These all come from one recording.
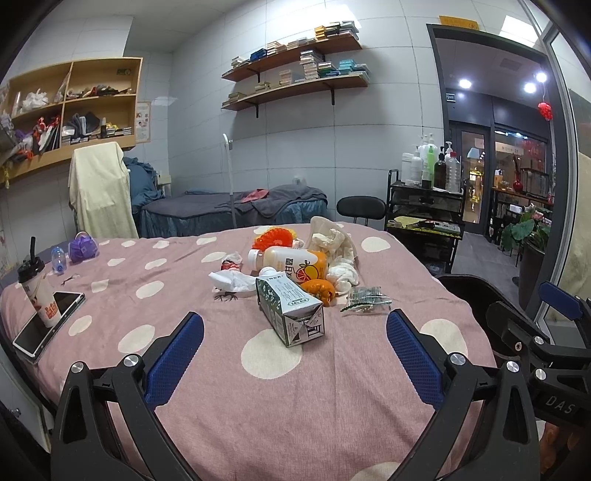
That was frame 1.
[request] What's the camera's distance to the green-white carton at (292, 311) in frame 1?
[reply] around 0.219 metres
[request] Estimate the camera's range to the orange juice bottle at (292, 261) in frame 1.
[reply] around 0.392 metres
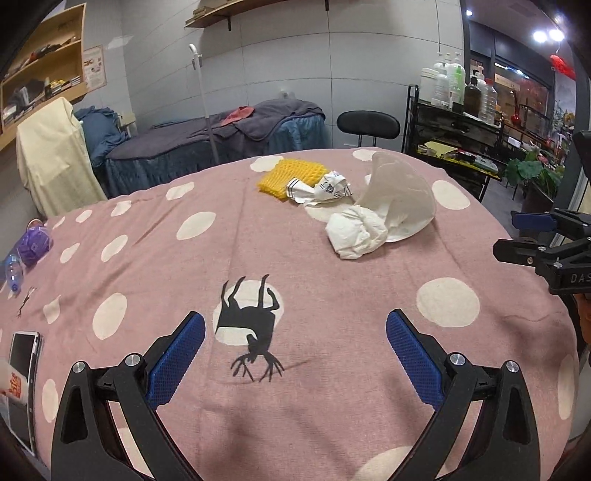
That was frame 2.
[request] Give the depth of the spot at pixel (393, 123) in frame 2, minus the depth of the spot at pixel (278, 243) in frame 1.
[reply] 0.424 metres
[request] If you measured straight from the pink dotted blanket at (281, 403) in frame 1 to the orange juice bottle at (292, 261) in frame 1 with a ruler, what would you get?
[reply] around 0.253 metres
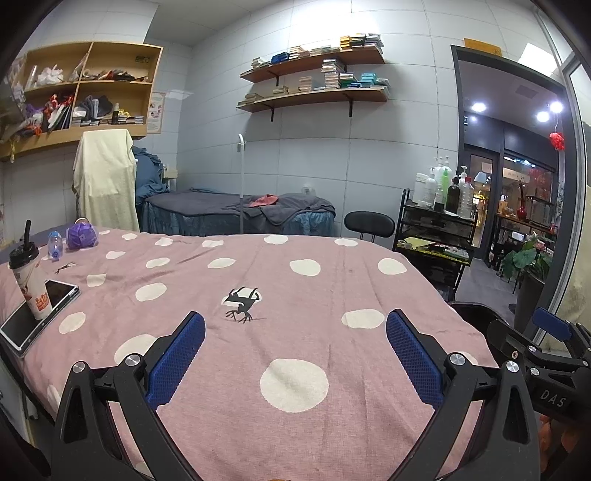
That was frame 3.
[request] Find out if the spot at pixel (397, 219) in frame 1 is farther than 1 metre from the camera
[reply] no
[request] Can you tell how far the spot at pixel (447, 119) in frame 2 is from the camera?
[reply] around 0.555 metres
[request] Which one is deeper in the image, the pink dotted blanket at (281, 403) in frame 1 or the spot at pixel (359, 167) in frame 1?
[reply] the spot at pixel (359, 167) in frame 1
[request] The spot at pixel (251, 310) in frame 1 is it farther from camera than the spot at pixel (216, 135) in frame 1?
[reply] no
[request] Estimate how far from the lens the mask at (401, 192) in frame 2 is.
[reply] around 0.231 metres
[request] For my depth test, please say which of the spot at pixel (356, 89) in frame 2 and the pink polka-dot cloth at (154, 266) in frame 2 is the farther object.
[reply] the spot at pixel (356, 89) in frame 2
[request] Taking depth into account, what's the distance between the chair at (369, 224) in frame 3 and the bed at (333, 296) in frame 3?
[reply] around 0.945 metres
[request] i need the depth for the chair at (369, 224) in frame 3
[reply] around 1.264 metres
